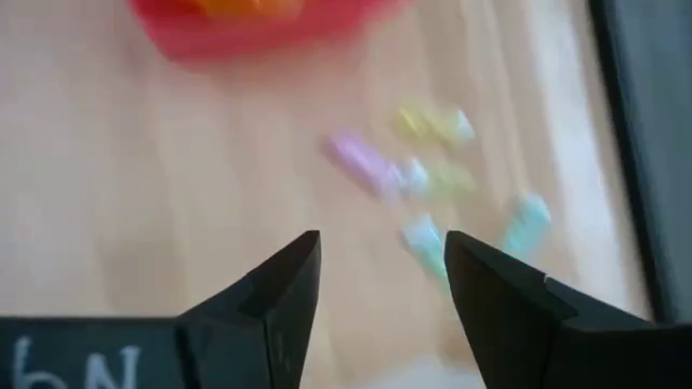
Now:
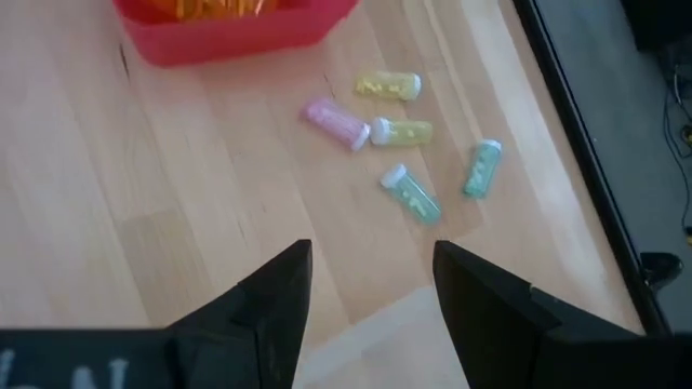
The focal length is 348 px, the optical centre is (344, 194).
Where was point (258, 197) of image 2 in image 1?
[262, 232]
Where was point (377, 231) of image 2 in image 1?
[390, 286]
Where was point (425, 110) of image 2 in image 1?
[467, 152]
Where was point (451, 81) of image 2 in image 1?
[503, 122]
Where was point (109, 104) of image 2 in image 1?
[111, 106]
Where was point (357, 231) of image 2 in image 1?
[367, 283]
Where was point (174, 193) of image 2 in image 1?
[168, 217]
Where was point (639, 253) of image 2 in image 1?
hidden
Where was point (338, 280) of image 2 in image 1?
[337, 336]
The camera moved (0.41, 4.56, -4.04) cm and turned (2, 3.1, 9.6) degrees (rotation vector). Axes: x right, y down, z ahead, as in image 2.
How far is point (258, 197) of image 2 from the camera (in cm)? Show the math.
Same point in image 1: (262, 232)
Lens distortion: small
Without the rotation = (262, 232) rotated by (-2, -3.1, -9.6) degrees = (250, 260)
Parallax in y = 260 - 197 = 63 px
Pixels from centre = 260 - 194 = 66 px
Depth = (focal length · move down - pixels from centre · move ahead) / parallax = (348 · 4.56 - 66 · (-4.04)) / 63 = (1586.88 - (-266.64)) / 63 = 1853.52 / 63 = 29.4 cm
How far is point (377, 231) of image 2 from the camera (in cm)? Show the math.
Same point in image 1: (390, 286)
Lens distortion: small
Without the rotation = (390, 286) rotated by (-2, -3.1, -9.6) degrees = (387, 291)
Parallax in y = 291 - 231 = 60 px
Pixels from centre = 291 - 194 = 97 px
Depth = (focal length · move down - pixels from centre · move ahead) / parallax = (348 · 4.56 - 97 · (-4.04)) / 60 = (1586.88 - (-391.88)) / 60 = 1978.76 / 60 = 33.0 cm
